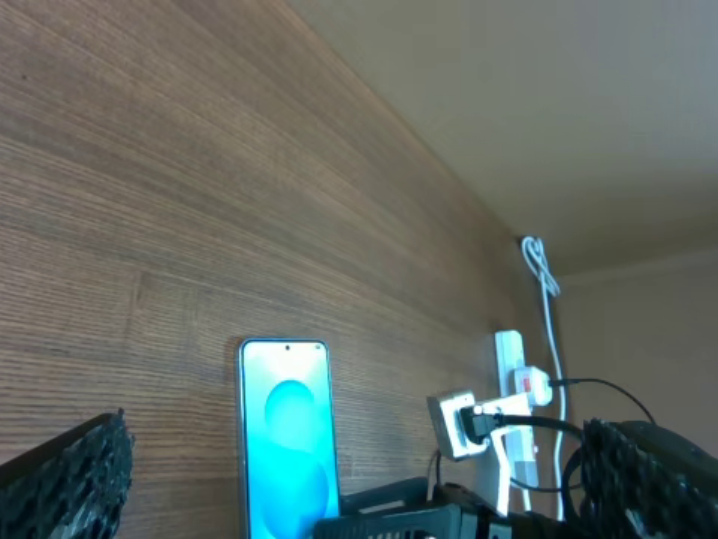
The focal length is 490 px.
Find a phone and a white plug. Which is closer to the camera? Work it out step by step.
Phone: at (286, 427), depth ≈ 30.3 cm
White plug: at (533, 382), depth ≈ 62.7 cm
Depths: 30.3 < 62.7
Closer: phone
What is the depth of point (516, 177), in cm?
70.7
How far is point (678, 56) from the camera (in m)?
0.492
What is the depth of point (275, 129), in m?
0.376
